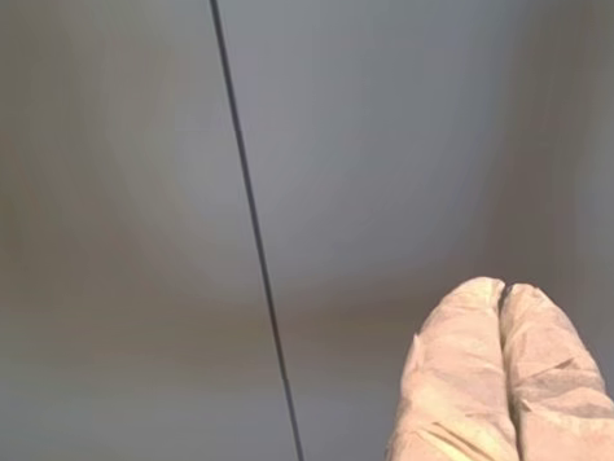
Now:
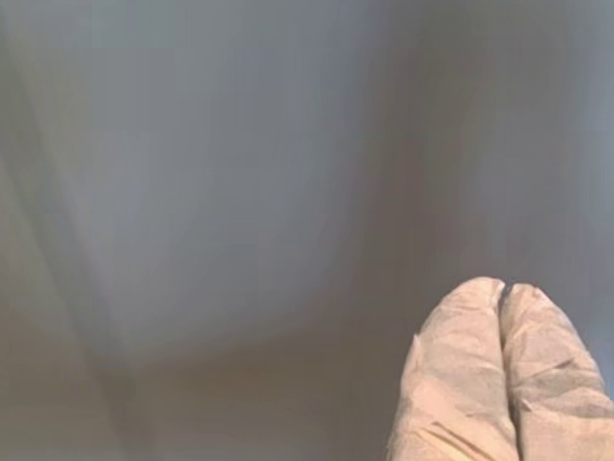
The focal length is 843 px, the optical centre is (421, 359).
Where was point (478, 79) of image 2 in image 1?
out of view
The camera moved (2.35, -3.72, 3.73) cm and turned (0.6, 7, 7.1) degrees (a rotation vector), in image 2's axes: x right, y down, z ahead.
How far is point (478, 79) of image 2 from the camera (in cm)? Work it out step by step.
In image 1: out of view, so can't triangulate
Depth ≈ 54.6 cm
